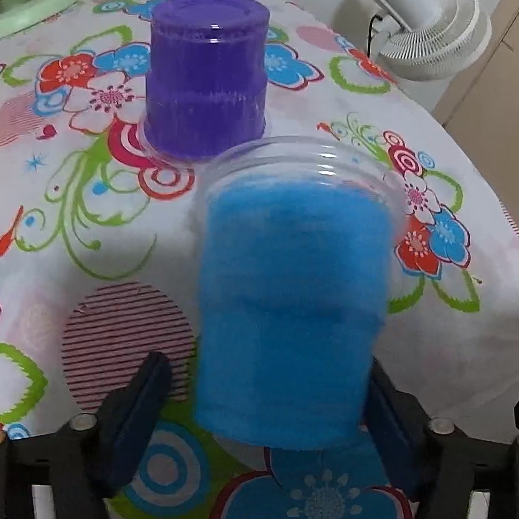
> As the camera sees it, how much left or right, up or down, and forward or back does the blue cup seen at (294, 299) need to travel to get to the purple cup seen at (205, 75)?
32 millimetres left, 91 millimetres up, 34 millimetres forward
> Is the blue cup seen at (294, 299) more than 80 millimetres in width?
no
